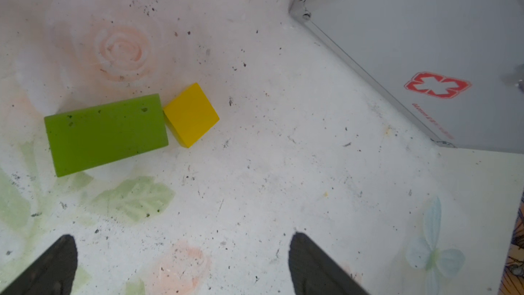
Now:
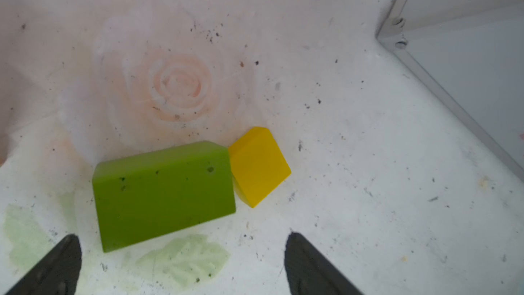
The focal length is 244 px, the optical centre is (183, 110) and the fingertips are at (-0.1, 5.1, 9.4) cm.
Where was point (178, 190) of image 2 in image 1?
[118, 127]
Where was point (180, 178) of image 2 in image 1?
[119, 116]
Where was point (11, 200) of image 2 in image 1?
out of view
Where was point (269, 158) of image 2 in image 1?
[199, 107]
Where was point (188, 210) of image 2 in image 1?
[127, 143]
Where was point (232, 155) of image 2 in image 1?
[168, 105]
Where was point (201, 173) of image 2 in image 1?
[136, 112]
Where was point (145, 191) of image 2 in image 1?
[90, 127]
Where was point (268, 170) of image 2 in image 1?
[199, 117]
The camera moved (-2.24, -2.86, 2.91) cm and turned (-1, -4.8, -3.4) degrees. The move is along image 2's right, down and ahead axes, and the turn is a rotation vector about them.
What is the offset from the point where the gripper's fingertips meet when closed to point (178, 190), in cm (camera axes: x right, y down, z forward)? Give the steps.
Same point in image 1: (118, 127)
Lens distortion: small
Corrected for the turn = (118, 127) rotated by (1, 4.8, 3.4) degrees = (139, 119)
Parallax in y = 119 - 190 = -71 px
Pixels from centre = 119 - 110 = 9 px
Depth = (focal length × move down - pixels from centre × move ahead) / parallax = (244 × (-2.86) - 9 × 2.91) / (-71) = (-697.84 - 26.19) / (-71) = -724.03 / (-71) = 10.2 cm
Right of the camera ≈ -0.2 cm
Down from the camera ≈ 3.1 cm
Offset = (right, down, depth) - fingertips = (-0.2, 3.1, 10.2) - (-0.1, 5.1, 9.4) = (-0.1, -2.0, 0.8) cm
Between the fingers? no
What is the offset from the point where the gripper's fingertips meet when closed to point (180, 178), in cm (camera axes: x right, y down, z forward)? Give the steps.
Same point in image 1: (119, 116)
Lens distortion: small
Corrected for the turn = (119, 116) rotated by (1, 4.8, 3.4) degrees = (140, 109)
Parallax in y = 109 - 178 = -69 px
Pixels from centre = 109 - 110 = -1 px
Depth = (focal length × move down - pixels from centre × move ahead) / parallax = (244 × (-2.86) - (-1) × 2.91) / (-69) = (-697.84 - (-2.91)) / (-69) = -694.93 / (-69) = 10.1 cm
Right of the camera ≈ -0.1 cm
Down from the camera ≈ 2.6 cm
Offset = (right, down, depth) - fingertips = (-0.1, 2.6, 10.1) - (-0.1, 5.1, 9.4) = (0.0, -2.5, 0.7) cm
Between the fingers? no
